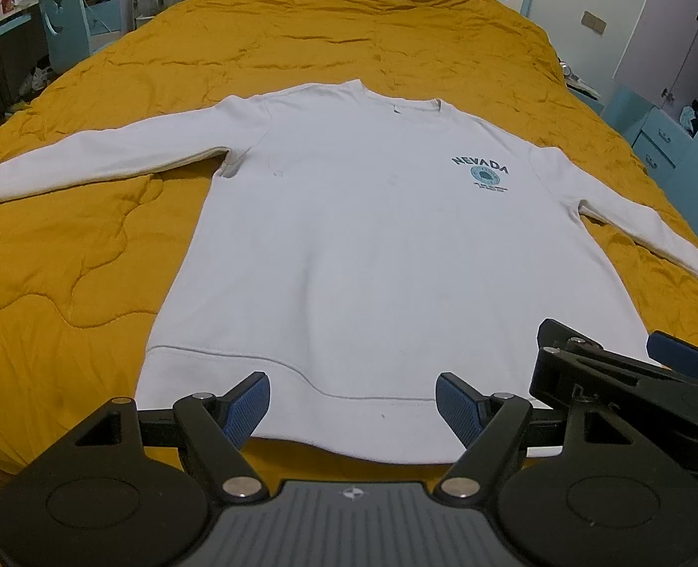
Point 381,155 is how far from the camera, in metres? 0.488
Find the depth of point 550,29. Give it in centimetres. 150.6
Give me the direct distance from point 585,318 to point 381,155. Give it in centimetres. 33.4
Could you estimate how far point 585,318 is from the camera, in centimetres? 36.4
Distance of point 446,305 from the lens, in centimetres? 34.4
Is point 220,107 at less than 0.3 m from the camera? No
